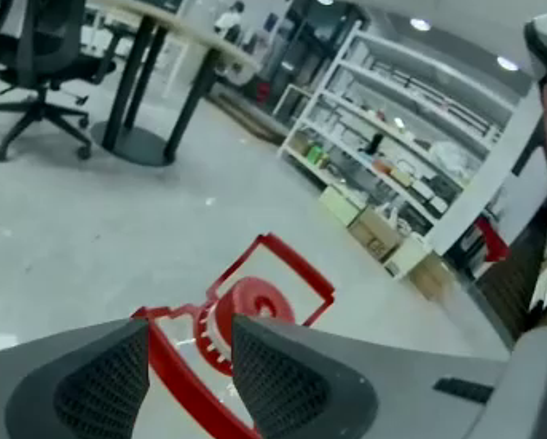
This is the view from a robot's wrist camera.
viewer distance to the spot at pixel (354, 50) - 7.69 m.
depth at the round table at (149, 27) - 0.81 m.
the spot at pixel (104, 39) depth (from camera) - 3.08 m.
camera depth of the spot at pixel (257, 155) - 2.70 m.
